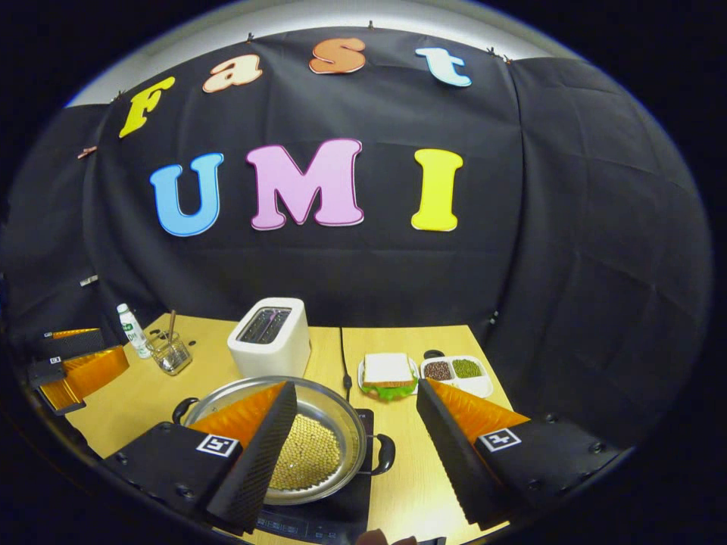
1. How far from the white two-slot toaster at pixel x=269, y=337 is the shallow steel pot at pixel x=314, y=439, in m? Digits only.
0.241
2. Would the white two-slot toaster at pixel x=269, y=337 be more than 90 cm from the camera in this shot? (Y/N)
N
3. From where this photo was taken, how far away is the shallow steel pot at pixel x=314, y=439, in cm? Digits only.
29.1
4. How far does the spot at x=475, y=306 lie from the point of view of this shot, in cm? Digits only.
89.8
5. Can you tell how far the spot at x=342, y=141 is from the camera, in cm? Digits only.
64.6
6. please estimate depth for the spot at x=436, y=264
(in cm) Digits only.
81.6
